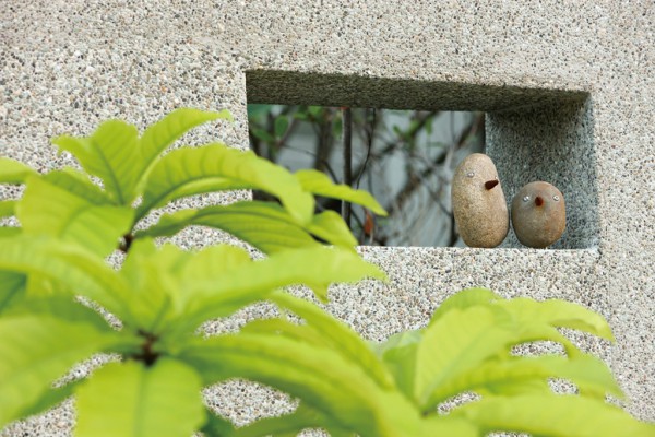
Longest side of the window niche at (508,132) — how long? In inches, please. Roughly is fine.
23 inches
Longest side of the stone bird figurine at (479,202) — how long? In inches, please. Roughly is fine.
6 inches
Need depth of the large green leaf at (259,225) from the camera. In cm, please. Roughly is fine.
126 centimeters
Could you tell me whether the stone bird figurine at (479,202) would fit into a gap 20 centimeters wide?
yes
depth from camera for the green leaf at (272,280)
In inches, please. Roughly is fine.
43 inches
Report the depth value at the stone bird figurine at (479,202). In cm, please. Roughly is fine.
205 centimeters
